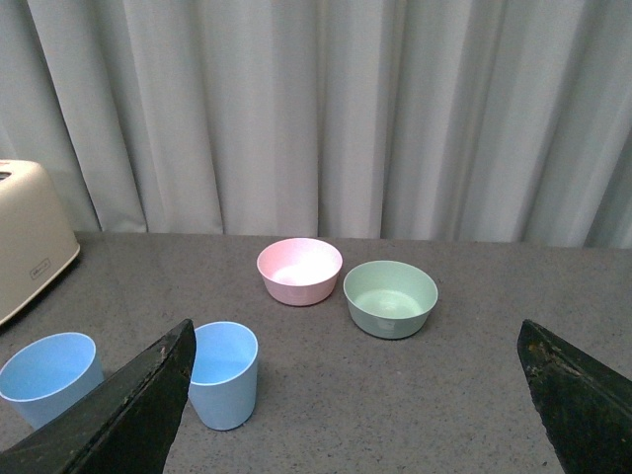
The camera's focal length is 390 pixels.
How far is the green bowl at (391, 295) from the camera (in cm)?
51.0
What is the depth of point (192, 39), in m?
0.549
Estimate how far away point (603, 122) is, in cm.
59.4
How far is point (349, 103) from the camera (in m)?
0.600
